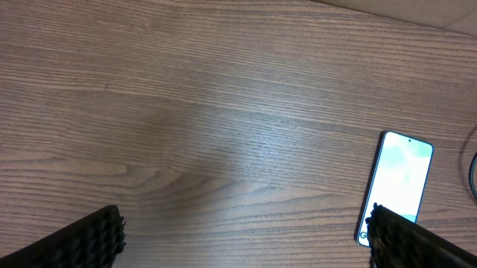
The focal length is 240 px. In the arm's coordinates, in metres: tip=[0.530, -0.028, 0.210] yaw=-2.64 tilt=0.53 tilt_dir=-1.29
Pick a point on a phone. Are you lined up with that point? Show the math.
Phone: pixel (398, 178)
Where the gripper would land: (216, 170)
Gap right in the image ≈ 0.245 m
Gap up in the image ≈ -0.011 m
Image right, in the arm's axes = (cos(yaw), sin(yaw)) = (cos(-2.64), sin(-2.64)) = (-0.877, -0.481)
Image up, in the arm's axes = (-sin(yaw), cos(yaw)) = (0.481, -0.877)
Move = gap right · image right + gap up · image up = 0.245 · (-0.877, -0.481) + (-0.011) · (0.481, -0.877) = (-0.220, -0.108) m
Goal = tip + move = (0.530, -0.028) + (-0.220, -0.108) = (0.310, -0.136) m
Length of the move = √((-0.220)² + (-0.108)²) = 0.245 m
Lined up (within 0.02 m)? 0.245 ≥ 0.02, so no
